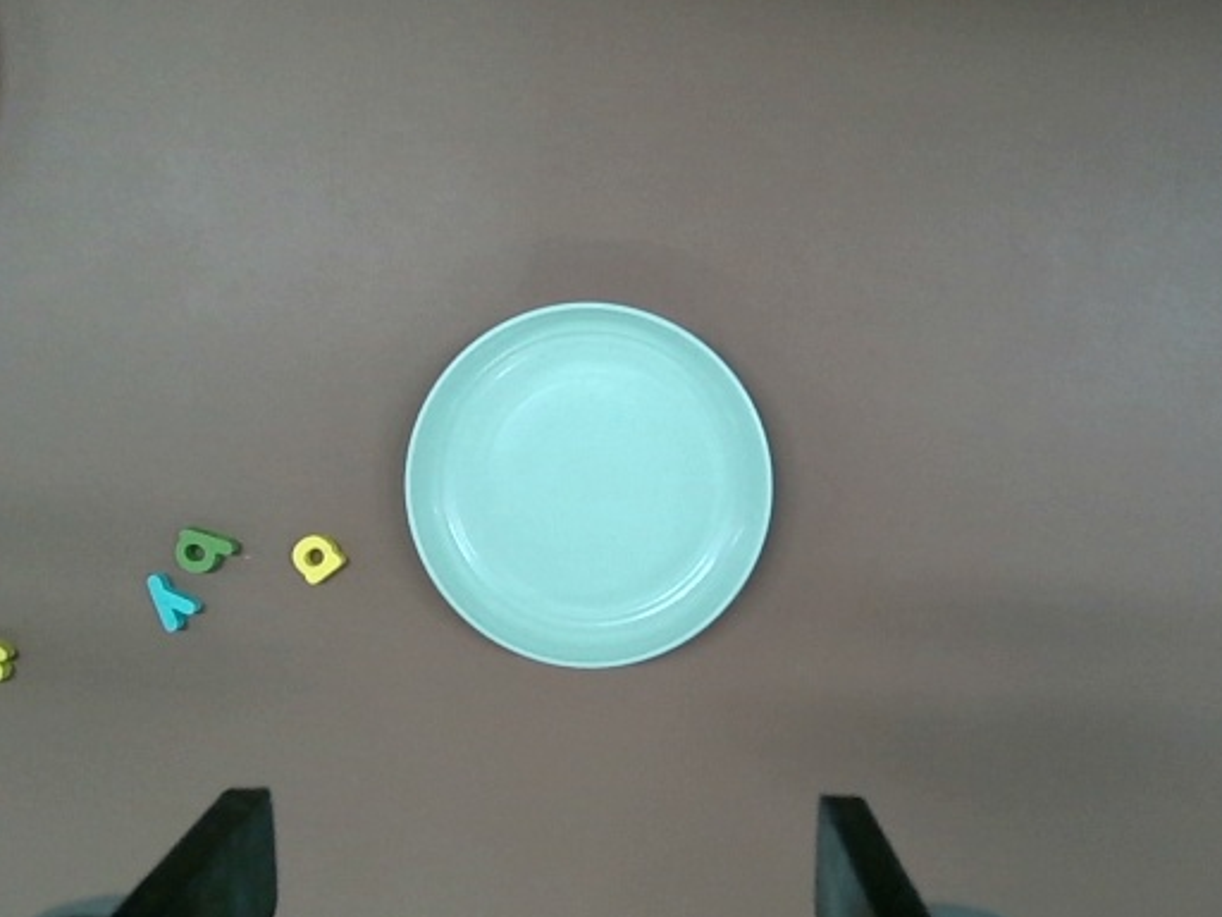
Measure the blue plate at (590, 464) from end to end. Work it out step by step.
Real size ~ 19.7 cm
Edge pixels: (460, 356), (718, 614)
Apparent size = sqrt((718 - 460)**2 + (614 - 356)**2) = 365 px
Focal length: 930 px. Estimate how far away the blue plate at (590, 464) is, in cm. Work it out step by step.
Depth = focal length * real size / apparent size = 930 * 19.7 / 365 = 50.2 cm
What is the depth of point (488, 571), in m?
0.523
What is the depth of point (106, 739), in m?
0.556
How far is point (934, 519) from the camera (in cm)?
51.5
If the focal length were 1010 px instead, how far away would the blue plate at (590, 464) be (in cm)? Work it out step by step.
Depth = focal length * real size / apparent size = 1010 * 19.7 / 365 = 54.5 cm
